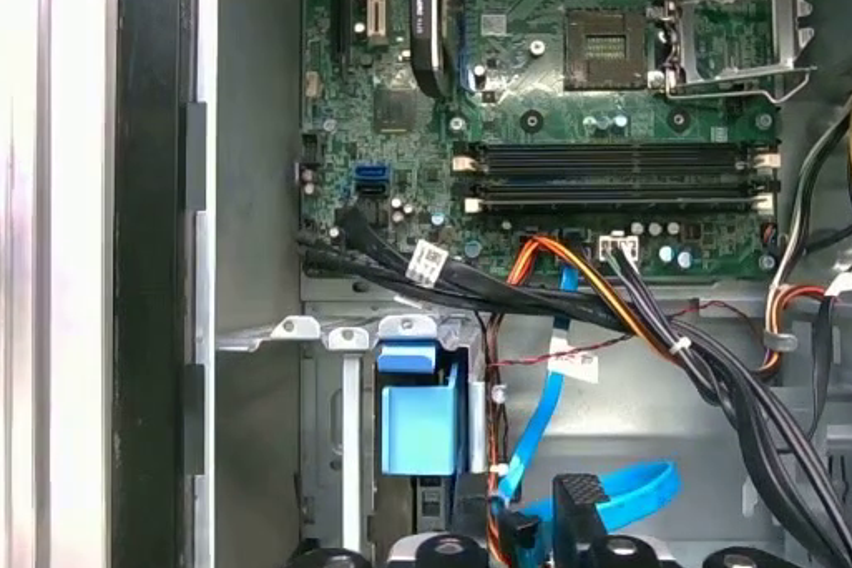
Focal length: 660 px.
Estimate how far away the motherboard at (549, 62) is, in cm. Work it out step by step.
Physical size ≈ 23.8 cm
Endpoints: (304, 62), (768, 62)
Size in pixels = 768 - 304 = 464 px
Depth = focal length · physical size / size in pixels = 660 · 23.8 / 464 = 33.9 cm
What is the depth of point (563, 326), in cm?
29.4
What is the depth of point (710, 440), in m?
0.348
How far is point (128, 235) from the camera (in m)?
0.185
